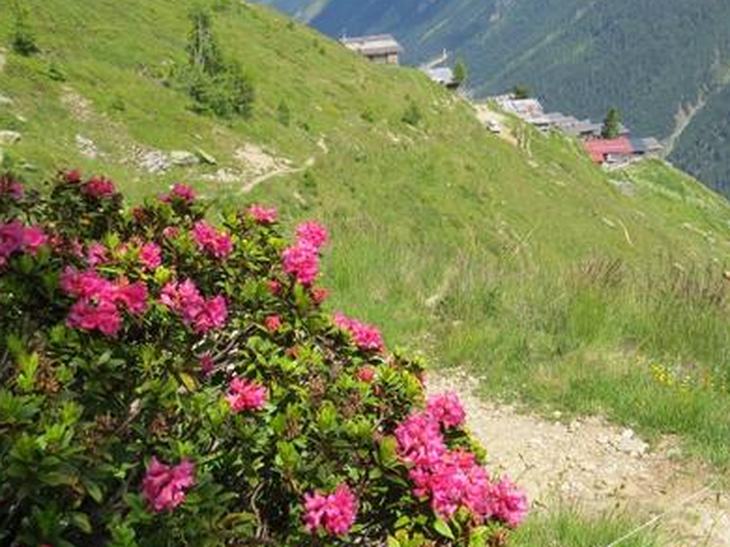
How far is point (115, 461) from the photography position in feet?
8.63

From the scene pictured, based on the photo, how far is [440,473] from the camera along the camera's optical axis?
2755 millimetres

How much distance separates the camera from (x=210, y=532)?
248 centimetres

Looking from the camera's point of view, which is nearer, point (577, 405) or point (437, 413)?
point (437, 413)

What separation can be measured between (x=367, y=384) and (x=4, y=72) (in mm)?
21758

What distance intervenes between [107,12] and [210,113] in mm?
9698

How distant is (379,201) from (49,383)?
2526 cm

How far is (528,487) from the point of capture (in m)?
5.95

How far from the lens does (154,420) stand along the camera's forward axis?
2772 mm

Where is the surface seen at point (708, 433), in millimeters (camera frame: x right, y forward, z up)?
(3282, 6546, -1528)

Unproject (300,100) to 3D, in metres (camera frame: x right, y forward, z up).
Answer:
(-3.32, 35.26, 8.91)

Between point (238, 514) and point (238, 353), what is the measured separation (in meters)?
1.13

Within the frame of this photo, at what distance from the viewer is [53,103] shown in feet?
68.3

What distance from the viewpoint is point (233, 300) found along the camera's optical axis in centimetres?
369

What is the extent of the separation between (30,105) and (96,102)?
2.89 meters

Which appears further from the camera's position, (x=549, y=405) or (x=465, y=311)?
(x=465, y=311)

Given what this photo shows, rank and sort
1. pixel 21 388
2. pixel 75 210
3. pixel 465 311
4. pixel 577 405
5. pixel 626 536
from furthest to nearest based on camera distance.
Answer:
pixel 465 311 > pixel 577 405 > pixel 626 536 > pixel 75 210 > pixel 21 388

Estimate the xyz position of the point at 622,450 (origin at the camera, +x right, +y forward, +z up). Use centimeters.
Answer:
(246, 654, -169)

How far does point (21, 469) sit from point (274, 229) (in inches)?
92.8

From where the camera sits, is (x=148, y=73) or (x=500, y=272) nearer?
(x=500, y=272)

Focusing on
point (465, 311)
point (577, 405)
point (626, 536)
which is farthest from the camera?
point (465, 311)

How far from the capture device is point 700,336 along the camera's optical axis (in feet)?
27.4

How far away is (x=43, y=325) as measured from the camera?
2896 millimetres
